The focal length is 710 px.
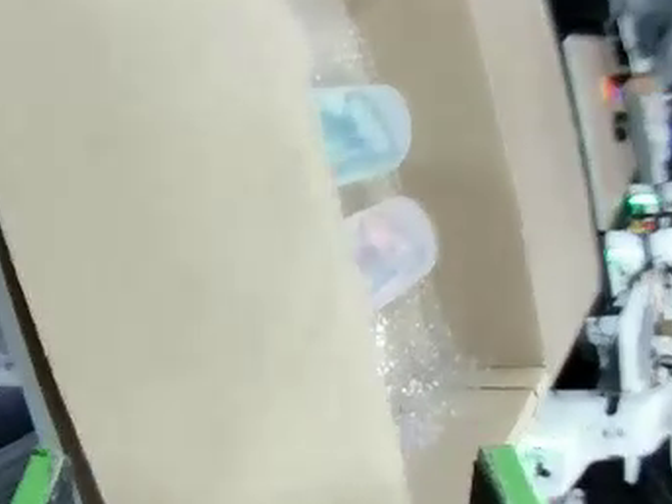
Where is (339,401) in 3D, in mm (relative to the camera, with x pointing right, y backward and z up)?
(2, -285, -60)

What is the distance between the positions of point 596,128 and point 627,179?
2.433 ft

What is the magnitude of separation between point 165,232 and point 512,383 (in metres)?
0.36

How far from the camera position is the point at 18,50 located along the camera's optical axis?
20.8 centimetres

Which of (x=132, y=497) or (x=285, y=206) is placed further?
(x=285, y=206)

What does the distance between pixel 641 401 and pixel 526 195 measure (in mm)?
536

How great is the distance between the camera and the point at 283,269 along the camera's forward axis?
0.27 meters

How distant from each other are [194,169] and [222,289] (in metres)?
0.04

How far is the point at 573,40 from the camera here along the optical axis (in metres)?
2.23

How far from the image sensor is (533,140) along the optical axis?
981mm

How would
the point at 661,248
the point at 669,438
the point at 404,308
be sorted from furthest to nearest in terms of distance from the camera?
the point at 661,248 > the point at 669,438 > the point at 404,308

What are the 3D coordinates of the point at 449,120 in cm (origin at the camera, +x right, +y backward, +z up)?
(9.0, -54.6, 10.2)

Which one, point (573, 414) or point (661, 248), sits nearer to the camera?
point (573, 414)

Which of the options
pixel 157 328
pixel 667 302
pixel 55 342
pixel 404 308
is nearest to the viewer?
pixel 55 342

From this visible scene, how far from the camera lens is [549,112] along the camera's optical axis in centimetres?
110.6

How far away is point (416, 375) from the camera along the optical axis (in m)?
0.53

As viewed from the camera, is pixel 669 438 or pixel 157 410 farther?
pixel 669 438

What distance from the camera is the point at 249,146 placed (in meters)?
0.26

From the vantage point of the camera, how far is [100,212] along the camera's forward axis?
0.22m

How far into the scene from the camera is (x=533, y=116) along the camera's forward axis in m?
1.00

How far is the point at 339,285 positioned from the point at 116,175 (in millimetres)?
103

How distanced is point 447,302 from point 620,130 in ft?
9.02

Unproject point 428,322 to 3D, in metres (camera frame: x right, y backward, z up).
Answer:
(0.074, -0.566, -0.056)
